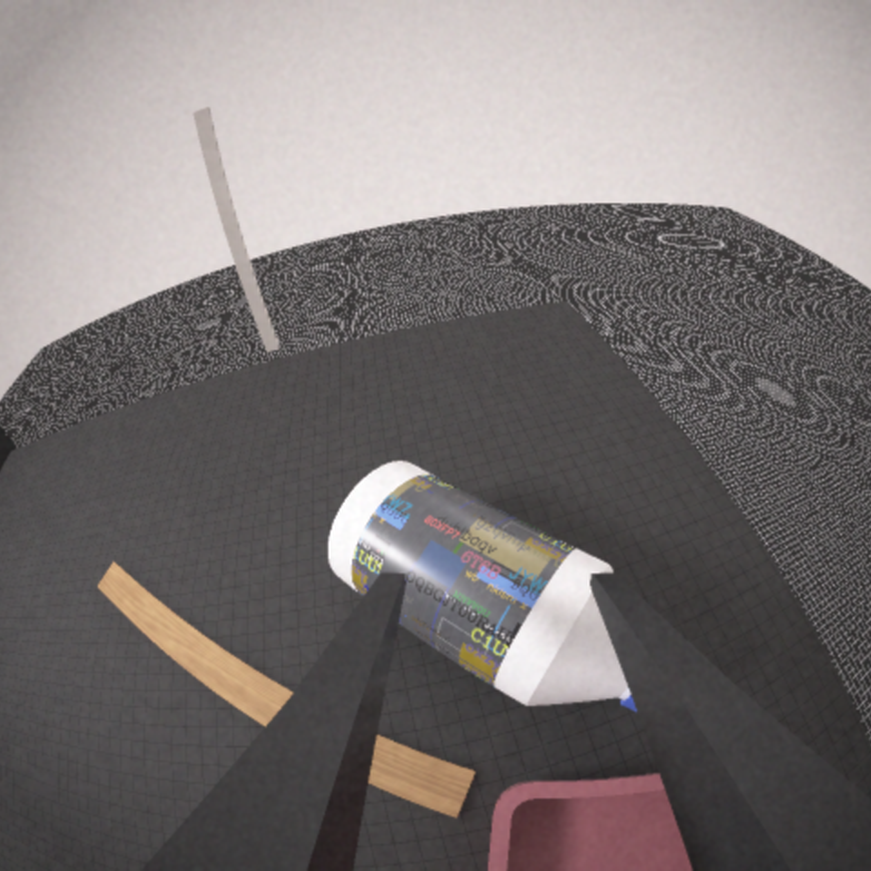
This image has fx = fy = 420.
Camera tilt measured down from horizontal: 44°
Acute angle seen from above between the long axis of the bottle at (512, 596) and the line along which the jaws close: 35°
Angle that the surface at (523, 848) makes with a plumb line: 90°
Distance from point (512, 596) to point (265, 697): 13.6 centimeters
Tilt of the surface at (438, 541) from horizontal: 9°
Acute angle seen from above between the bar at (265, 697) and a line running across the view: 23°
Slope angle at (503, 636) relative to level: 39°
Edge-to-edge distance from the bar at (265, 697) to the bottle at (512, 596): 3.9 centimeters
